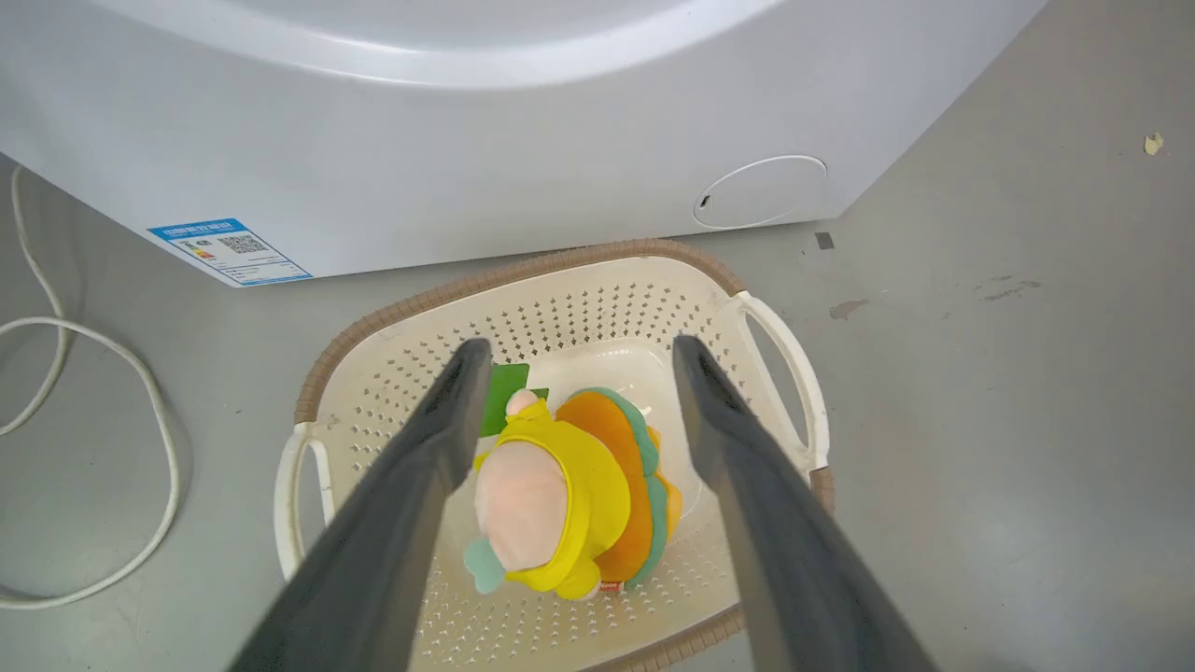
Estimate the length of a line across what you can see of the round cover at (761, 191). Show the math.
True size ≈ 11.5 cm
Edge pixels: (696, 202), (826, 182)
Apparent size = √((826 - 696)² + (202 - 182)²) = 132 px
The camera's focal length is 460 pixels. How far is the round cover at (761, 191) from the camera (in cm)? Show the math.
Distance from the camera = focal length · true size / apparent size = 460 · 11.5 / 132 = 40.1 cm
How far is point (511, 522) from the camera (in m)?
0.259
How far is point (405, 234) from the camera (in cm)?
39.0
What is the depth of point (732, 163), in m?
0.352
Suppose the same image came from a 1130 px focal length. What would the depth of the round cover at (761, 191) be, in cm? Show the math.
Distance from the camera = focal length · true size / apparent size = 1130 · 11.5 / 132 = 98.4 cm
